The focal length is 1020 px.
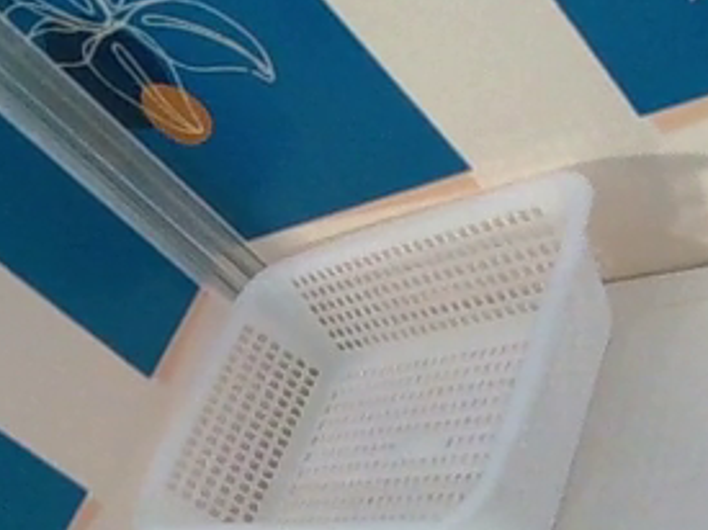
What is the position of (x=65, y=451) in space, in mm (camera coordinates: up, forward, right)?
(-143, 754, -223)

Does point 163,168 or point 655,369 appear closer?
point 655,369

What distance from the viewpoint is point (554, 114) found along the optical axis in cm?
62.8

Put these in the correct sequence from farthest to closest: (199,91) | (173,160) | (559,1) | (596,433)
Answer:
1. (173,160)
2. (199,91)
3. (596,433)
4. (559,1)

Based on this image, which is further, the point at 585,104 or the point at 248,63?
the point at 248,63

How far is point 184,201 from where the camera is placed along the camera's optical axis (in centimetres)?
84.2

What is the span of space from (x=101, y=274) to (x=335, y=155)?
0.721ft

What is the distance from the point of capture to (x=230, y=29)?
2.210 ft

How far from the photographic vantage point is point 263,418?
2.711 feet

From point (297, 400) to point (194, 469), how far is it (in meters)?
0.116

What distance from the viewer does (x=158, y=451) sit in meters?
0.775

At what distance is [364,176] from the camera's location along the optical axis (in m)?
0.740

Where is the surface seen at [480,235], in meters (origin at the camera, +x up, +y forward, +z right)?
(0.019, 0.709, 0.084)

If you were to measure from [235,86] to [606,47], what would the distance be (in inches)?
10.19

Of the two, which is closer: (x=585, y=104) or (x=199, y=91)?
(x=585, y=104)

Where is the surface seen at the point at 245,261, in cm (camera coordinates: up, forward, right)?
(0.2, 87.5, -9.4)

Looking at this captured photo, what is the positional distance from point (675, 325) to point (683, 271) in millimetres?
46

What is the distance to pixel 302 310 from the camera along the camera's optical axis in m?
0.857

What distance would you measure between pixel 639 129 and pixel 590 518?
0.226 meters

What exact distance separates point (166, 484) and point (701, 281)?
40.5 centimetres

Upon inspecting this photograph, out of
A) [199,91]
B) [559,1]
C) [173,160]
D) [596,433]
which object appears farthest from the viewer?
[173,160]

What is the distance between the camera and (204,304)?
872mm

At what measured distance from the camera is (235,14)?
66.1cm
